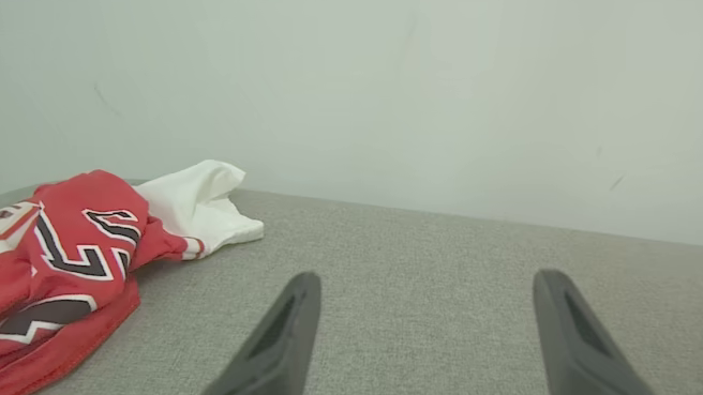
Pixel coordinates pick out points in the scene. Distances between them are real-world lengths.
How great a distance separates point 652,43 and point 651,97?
0.191ft

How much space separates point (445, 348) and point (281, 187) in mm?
384

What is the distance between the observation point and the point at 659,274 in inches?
14.39

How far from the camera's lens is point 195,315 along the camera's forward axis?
0.950 ft

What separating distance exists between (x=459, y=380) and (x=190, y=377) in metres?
0.128

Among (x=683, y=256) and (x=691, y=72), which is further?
(x=691, y=72)

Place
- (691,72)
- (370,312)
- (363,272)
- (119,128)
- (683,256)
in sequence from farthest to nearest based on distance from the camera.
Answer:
(119,128), (691,72), (683,256), (363,272), (370,312)

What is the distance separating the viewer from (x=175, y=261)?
1.109ft

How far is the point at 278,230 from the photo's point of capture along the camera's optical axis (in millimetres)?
384

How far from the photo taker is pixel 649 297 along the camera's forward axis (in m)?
0.330

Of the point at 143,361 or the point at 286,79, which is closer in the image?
the point at 143,361

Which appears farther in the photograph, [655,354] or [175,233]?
[175,233]

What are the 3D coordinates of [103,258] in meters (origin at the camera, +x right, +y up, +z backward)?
(-0.125, -0.031, -0.279)

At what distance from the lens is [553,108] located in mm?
556

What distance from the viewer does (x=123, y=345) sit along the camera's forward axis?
26.8 centimetres

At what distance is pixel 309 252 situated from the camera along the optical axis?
14.07 inches

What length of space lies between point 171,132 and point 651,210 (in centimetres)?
56.2

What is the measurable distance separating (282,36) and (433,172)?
21.5 centimetres

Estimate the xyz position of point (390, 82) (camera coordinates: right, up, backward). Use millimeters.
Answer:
(42, 121, -560)

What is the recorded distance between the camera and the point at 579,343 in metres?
0.082

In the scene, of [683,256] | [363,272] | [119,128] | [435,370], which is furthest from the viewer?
[119,128]

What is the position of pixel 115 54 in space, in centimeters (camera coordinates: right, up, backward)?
(-23.9, 14.6, -57.5)

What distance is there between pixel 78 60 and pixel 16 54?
0.064 m
